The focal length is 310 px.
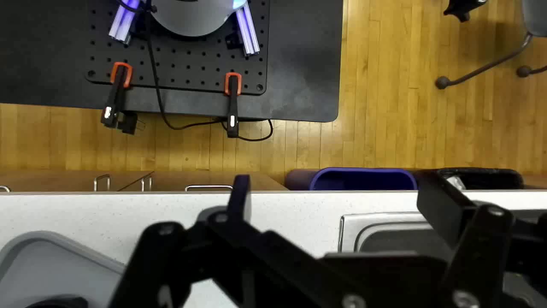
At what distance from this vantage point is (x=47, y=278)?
1.694 ft

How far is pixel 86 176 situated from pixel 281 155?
786 millimetres

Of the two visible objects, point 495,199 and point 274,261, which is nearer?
point 274,261

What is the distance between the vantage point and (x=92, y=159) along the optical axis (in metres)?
1.304

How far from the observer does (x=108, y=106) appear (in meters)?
0.491

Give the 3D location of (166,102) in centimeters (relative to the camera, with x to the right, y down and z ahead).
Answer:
(-19.4, -8.4, 54.8)

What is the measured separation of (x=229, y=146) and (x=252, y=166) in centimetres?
13.9

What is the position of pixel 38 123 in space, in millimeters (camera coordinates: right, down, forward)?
(-965, -108, 1267)

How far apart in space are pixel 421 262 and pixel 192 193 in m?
0.518

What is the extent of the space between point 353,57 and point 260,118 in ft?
3.638

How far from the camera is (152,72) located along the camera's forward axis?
0.534 m

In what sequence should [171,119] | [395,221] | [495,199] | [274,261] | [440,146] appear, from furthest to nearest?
[440,146]
[171,119]
[495,199]
[395,221]
[274,261]

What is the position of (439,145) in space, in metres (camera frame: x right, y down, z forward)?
(0.866, -0.025, 1.652)

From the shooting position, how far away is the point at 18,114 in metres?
1.254

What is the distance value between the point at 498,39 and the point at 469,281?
2111 millimetres

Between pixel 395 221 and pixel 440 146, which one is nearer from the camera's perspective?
pixel 395 221

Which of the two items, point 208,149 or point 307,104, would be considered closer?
point 307,104

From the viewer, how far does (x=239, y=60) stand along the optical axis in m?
0.564

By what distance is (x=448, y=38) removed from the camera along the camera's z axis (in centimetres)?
164.7

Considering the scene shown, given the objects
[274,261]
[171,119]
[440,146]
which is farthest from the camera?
[440,146]

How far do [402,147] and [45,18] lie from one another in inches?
59.74

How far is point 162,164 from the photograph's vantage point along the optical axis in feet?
4.457

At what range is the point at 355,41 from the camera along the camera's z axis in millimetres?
1539
